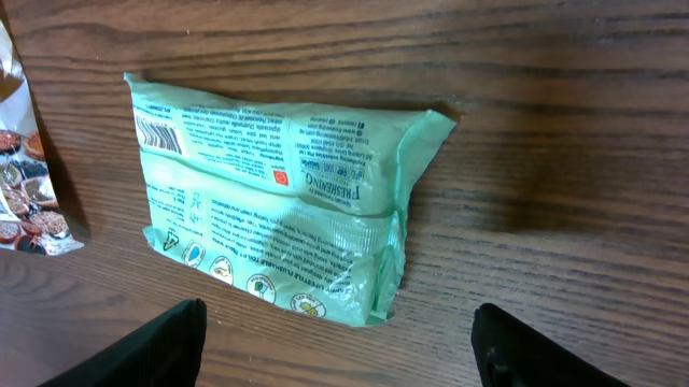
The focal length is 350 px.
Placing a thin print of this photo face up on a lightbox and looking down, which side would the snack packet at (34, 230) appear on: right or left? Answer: left
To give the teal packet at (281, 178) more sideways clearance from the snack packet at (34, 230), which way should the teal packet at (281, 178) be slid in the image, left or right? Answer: right
